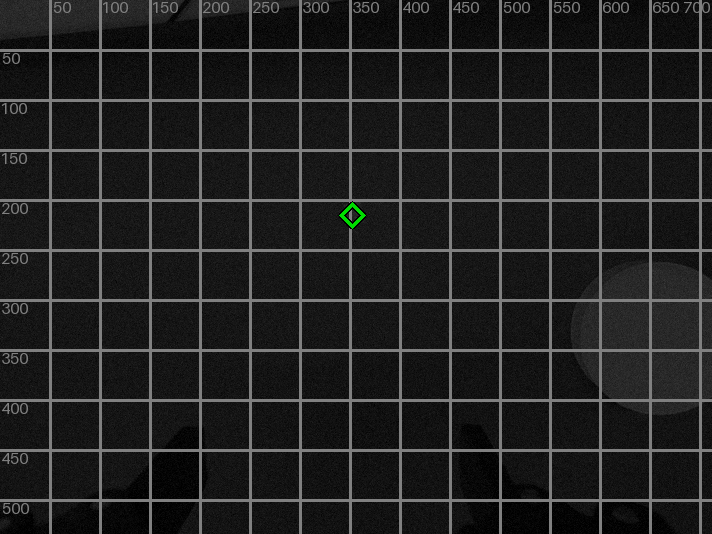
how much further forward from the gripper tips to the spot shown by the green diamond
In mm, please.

about 411 mm

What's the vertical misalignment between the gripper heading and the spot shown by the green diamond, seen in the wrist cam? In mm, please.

up 101 mm

